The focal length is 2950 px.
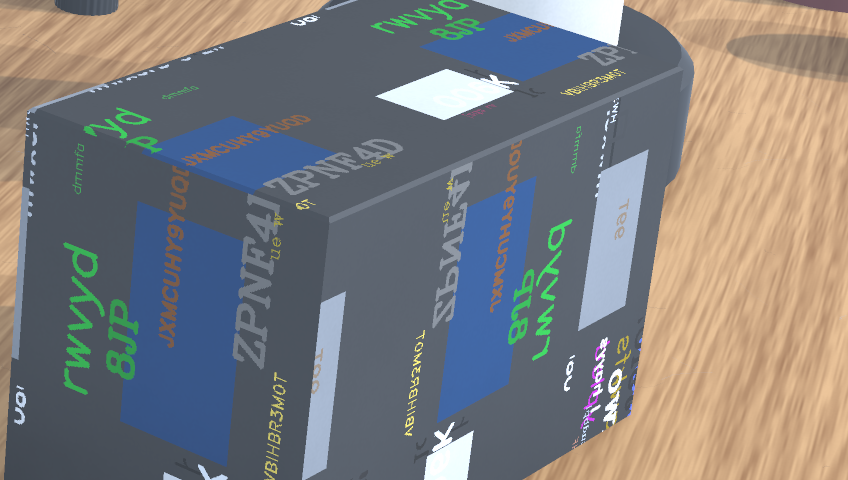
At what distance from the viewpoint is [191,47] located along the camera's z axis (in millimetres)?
856

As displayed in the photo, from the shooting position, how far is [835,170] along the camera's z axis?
82.2cm

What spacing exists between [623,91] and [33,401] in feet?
0.448

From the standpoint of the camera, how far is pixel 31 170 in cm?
56.7

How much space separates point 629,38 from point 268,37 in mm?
202

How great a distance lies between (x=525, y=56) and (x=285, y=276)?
0.107 metres

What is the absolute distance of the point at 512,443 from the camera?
61.6cm

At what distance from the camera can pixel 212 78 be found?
1.932 feet

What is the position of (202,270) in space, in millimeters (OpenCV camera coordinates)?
(-41, 6, 548)

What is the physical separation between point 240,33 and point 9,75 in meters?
0.083

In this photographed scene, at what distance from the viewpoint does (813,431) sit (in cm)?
66.5

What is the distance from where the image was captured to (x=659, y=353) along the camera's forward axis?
0.695 m

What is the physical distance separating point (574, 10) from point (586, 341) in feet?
0.509

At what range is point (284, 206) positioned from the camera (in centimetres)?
53.3

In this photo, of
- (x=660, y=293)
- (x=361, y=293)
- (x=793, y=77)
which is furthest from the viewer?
(x=793, y=77)

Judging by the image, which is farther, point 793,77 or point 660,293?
point 793,77

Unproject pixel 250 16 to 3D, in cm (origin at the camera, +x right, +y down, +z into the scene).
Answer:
(-5.2, -6.7, 88.8)

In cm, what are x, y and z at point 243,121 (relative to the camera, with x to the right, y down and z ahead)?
(-3.5, -2.3, 56.9)

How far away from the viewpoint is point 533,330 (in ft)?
1.994

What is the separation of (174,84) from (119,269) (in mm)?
44

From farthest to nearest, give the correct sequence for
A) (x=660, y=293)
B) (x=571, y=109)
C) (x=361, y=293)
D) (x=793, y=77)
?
(x=793, y=77) → (x=660, y=293) → (x=571, y=109) → (x=361, y=293)

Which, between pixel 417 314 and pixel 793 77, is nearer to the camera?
pixel 417 314
